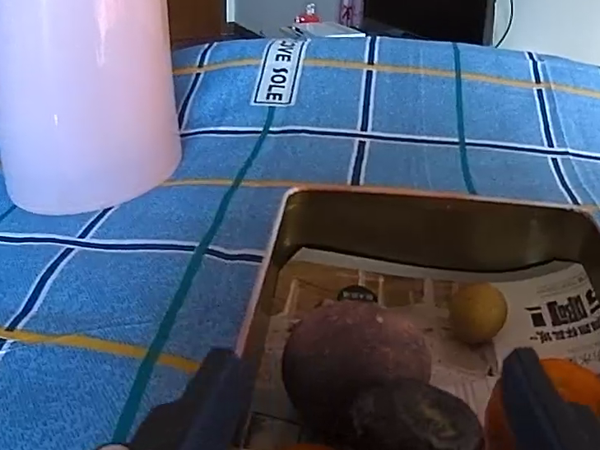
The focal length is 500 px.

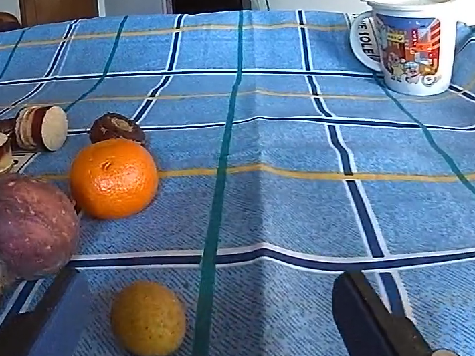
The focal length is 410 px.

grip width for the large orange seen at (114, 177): 47 millimeters
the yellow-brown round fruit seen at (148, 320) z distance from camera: 124 millimeters
